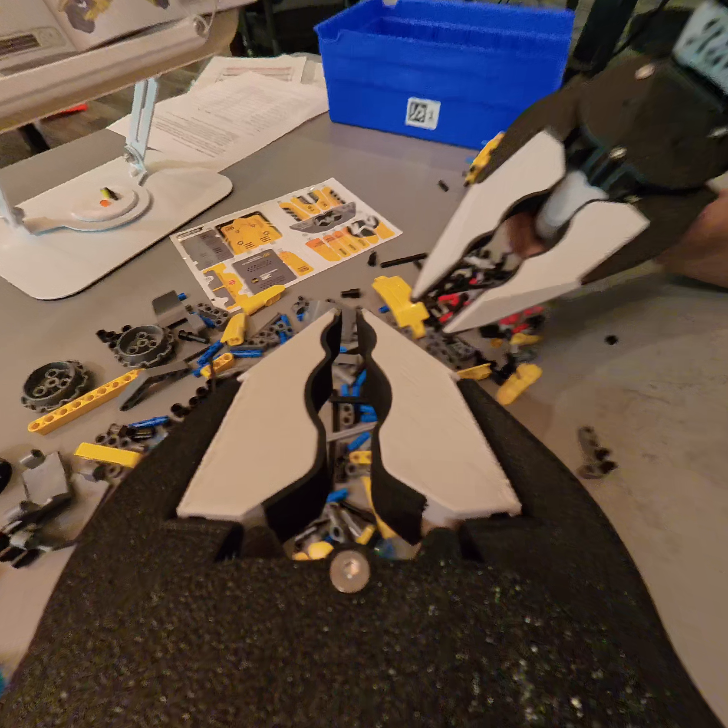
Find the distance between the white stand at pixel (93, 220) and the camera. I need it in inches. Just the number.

12.8

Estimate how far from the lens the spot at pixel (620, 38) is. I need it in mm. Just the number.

1862

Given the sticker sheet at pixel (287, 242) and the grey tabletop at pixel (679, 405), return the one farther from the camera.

sticker sheet

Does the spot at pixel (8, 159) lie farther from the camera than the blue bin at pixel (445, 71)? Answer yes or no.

yes

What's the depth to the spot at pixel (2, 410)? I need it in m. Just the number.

0.226

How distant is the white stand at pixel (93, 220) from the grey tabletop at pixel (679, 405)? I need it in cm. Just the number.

51.6

